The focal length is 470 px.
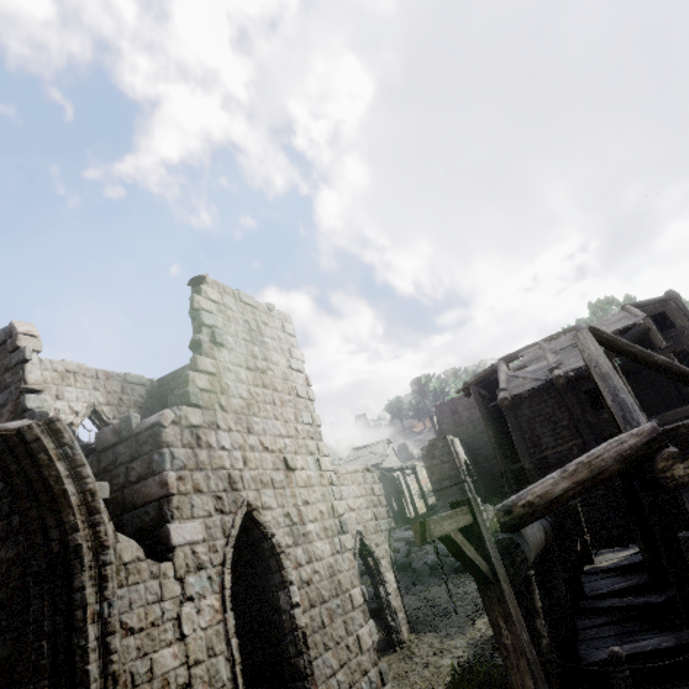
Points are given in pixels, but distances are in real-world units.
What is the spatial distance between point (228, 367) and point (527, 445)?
50.1 feet

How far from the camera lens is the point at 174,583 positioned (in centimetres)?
744

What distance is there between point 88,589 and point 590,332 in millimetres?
12623

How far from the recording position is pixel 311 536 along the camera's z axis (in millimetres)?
11131

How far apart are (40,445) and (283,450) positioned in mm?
5970

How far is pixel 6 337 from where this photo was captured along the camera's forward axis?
11.3 m

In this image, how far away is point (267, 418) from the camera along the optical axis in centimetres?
1154

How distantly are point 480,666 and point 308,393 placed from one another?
26.2 ft

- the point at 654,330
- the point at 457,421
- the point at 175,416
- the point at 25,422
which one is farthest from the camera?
the point at 457,421

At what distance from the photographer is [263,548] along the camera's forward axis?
975 cm

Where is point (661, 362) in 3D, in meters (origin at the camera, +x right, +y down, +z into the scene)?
(8.58, 0.49, 12.64)

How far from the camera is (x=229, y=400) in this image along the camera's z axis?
10.5 metres

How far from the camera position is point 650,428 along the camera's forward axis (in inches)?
245

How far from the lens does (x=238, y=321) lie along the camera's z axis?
12181 mm

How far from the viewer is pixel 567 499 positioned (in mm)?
6544

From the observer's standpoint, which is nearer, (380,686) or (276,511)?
(276,511)

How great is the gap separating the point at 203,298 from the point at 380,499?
10.8 metres

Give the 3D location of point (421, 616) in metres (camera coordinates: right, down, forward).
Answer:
(2.70, 9.60, 16.96)

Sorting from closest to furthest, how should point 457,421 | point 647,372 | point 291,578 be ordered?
point 291,578, point 647,372, point 457,421

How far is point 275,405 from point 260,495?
2.59 meters

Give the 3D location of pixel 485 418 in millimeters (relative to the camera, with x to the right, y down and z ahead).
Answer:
(8095, 4230, 27064)

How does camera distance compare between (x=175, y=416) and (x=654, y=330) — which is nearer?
(x=175, y=416)

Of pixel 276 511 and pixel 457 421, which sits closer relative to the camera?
pixel 276 511
